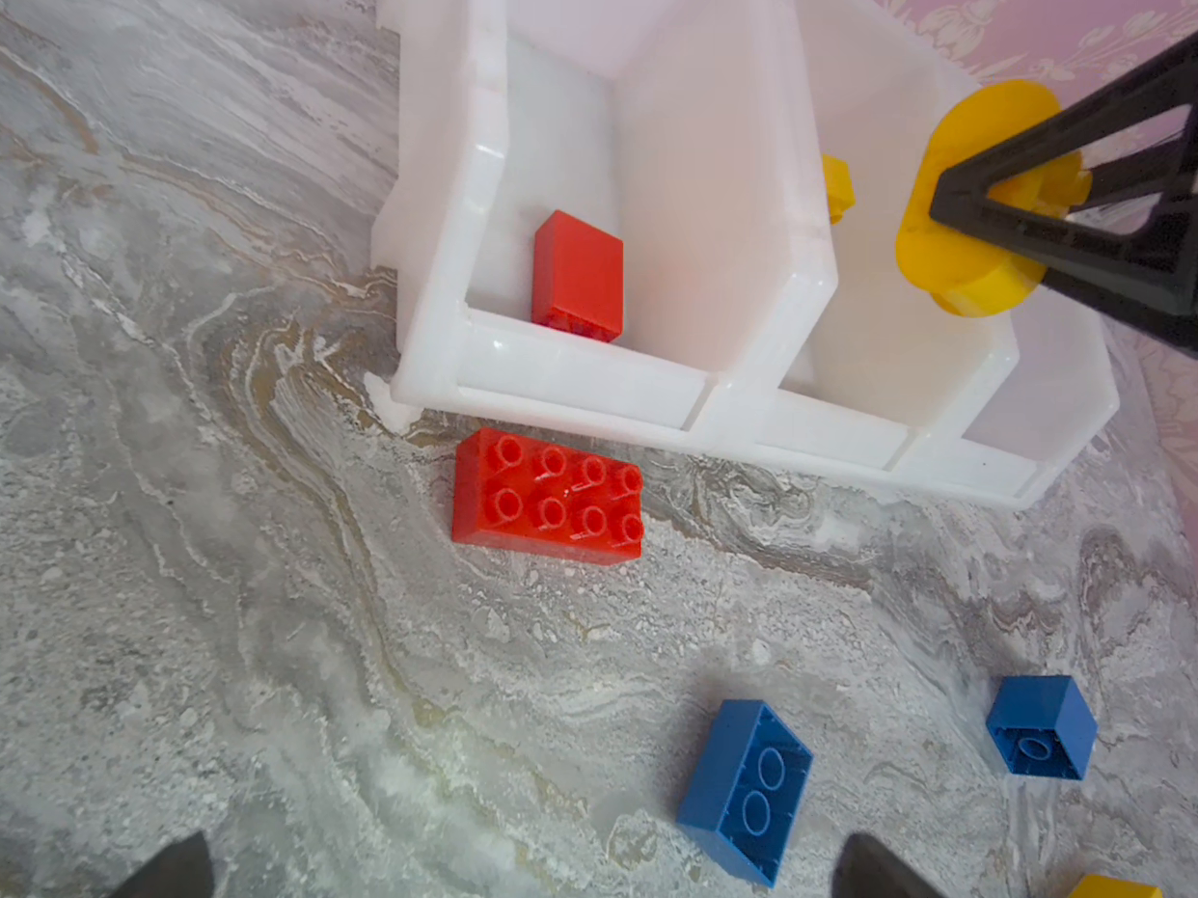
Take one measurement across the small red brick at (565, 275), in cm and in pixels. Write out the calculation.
Real span ≈ 3.4 cm
Edge pixels: (533, 273), (623, 279)
Apparent span = sqrt((623 - 533)^2 + (279 - 273)^2) = 90 px
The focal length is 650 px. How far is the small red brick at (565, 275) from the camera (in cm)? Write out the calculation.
Depth = focal length * real span / apparent span = 650 * 3.4 / 90 = 24.6 cm
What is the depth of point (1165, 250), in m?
0.164
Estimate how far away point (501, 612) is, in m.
0.215
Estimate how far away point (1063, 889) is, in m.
0.354
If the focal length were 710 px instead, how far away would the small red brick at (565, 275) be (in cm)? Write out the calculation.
Depth = focal length * real span / apparent span = 710 * 3.4 / 90 = 26.8 cm
